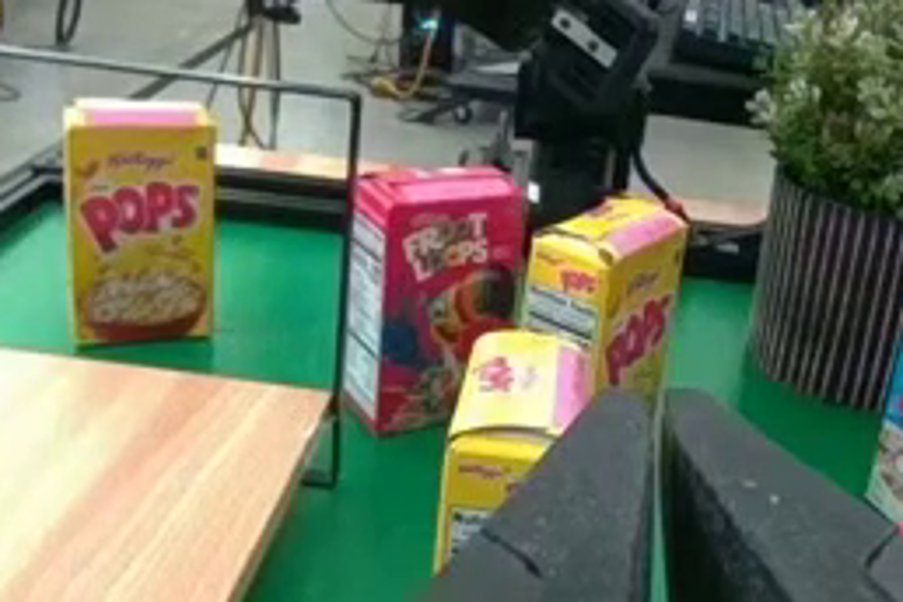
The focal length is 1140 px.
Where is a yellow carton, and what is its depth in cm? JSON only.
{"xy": [134, 141], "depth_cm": 57.5}
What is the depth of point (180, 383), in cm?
48.8
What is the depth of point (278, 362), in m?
0.608
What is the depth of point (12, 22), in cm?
441.2
